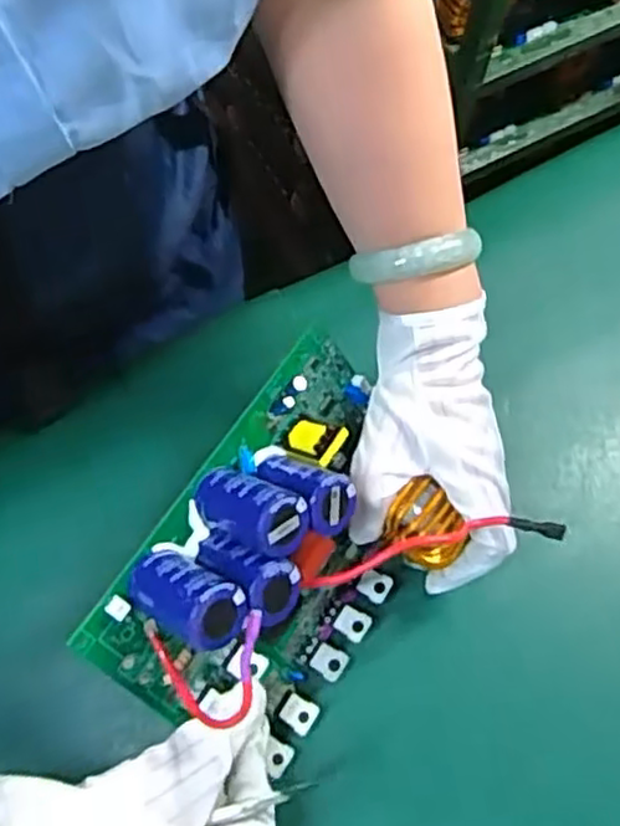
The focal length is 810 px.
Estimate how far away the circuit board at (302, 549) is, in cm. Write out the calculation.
Opposite edges: (365, 379), (123, 688)
Real span: about 20.0 cm
Apparent span = sqrt((365 - 123)^2 + (688 - 379)^2) = 392 px
Distance = focal length * real span / apparent span = 810 * 20.0 / 392 = 41.3 cm
